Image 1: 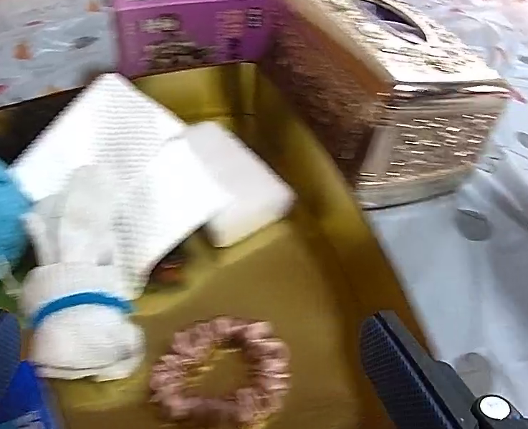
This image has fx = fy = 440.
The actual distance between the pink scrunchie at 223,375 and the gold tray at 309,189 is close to 13.2 cm.
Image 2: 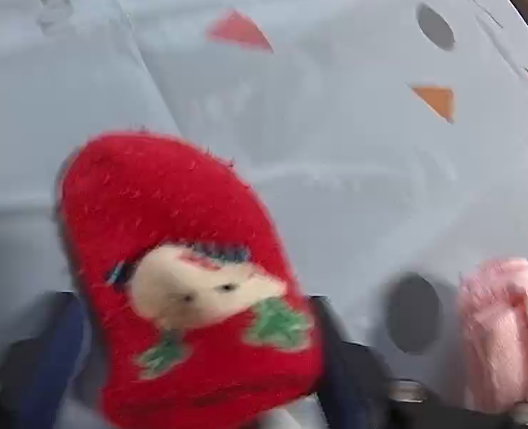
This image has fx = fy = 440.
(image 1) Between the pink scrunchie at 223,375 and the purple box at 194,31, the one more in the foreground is the pink scrunchie.
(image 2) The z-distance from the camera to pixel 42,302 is 11.1 cm.
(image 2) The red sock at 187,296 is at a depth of 9.8 cm.
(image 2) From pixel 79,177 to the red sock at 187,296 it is 5.3 cm.
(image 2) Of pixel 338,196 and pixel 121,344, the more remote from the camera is pixel 338,196.
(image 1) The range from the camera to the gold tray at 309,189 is 28.8 cm.
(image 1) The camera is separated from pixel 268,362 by 20.7 cm.
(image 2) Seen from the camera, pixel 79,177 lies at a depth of 12.1 cm.
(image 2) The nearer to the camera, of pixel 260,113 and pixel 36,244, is pixel 36,244.
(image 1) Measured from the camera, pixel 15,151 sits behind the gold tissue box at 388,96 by 6.0 cm.
